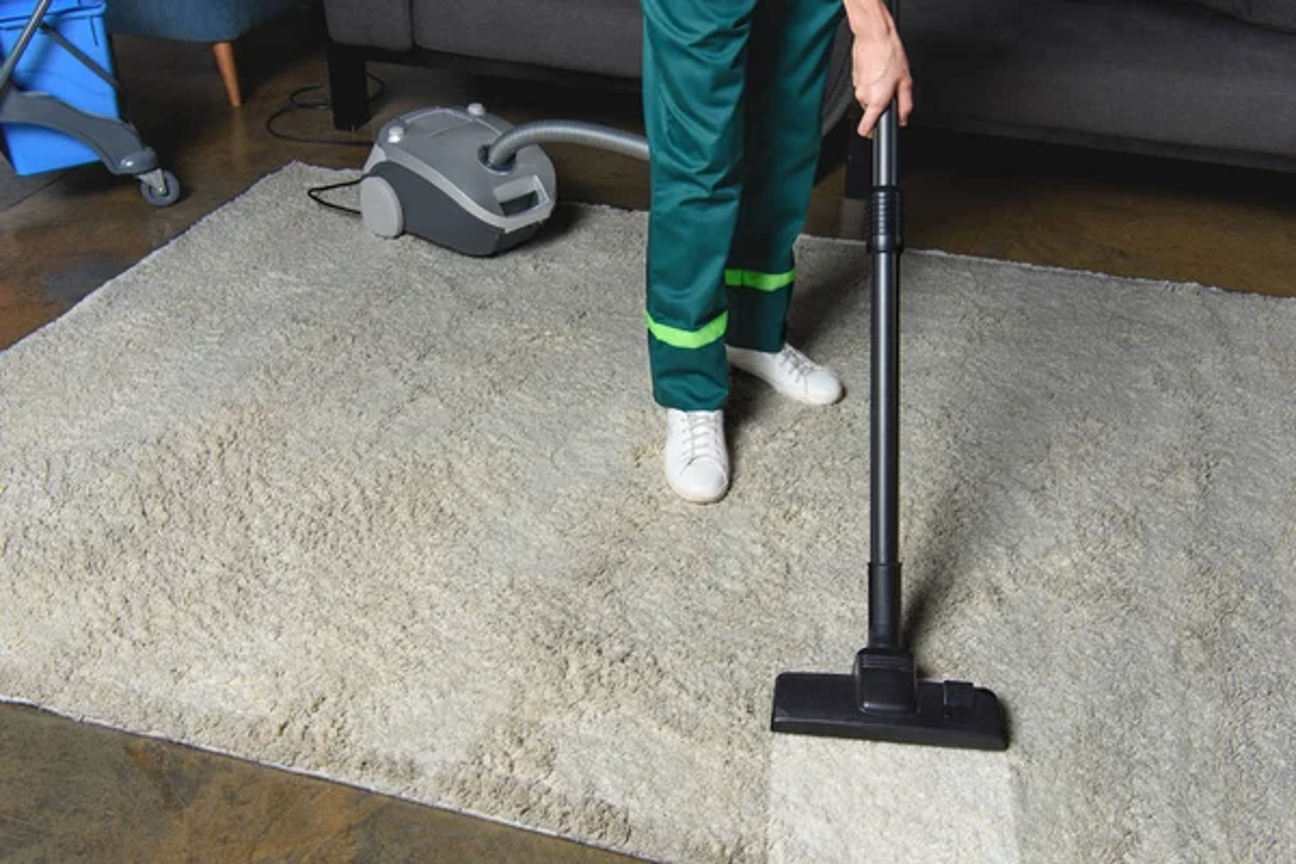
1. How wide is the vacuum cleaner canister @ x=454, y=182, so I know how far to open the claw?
0.25 metres
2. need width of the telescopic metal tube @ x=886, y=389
0.03 metres
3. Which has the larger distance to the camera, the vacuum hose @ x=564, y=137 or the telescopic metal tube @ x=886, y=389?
the vacuum hose
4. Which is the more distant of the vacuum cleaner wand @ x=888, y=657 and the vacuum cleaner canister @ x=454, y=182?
the vacuum cleaner canister
